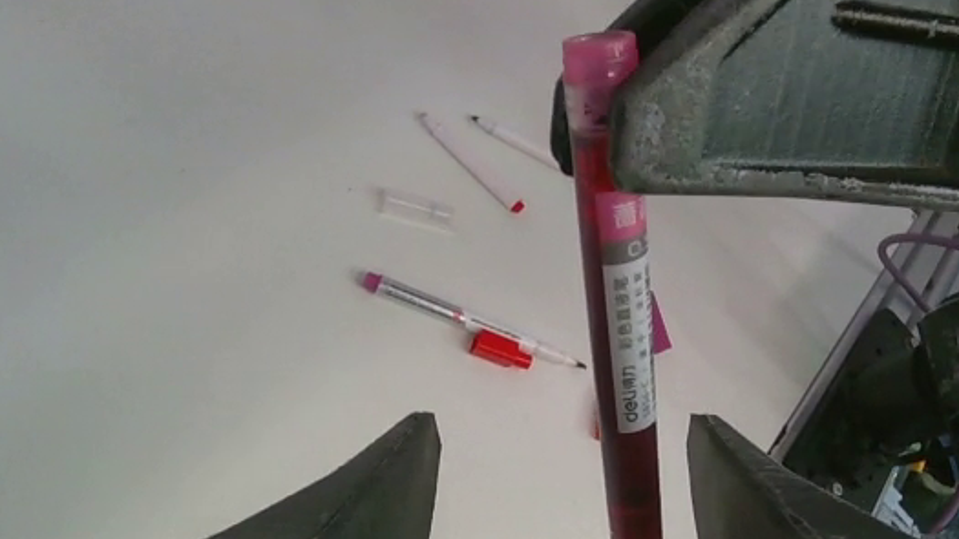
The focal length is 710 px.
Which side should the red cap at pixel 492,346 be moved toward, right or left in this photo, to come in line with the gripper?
right

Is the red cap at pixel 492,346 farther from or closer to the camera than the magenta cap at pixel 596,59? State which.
farther

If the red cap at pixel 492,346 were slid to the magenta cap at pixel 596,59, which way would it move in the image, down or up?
up

